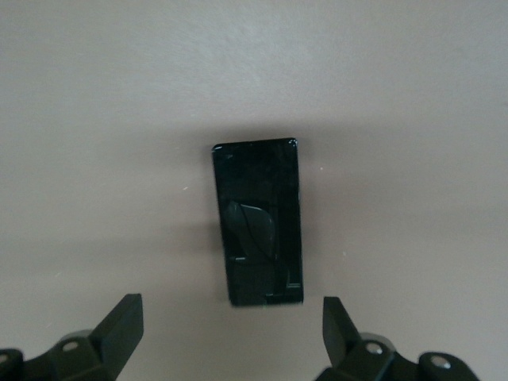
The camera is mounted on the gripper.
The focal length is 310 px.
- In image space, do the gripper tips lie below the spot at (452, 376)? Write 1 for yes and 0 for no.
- 0
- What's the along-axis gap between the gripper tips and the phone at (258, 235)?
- ~11.3 centimetres
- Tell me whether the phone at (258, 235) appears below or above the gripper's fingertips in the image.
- above
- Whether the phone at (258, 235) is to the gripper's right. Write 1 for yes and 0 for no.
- 1
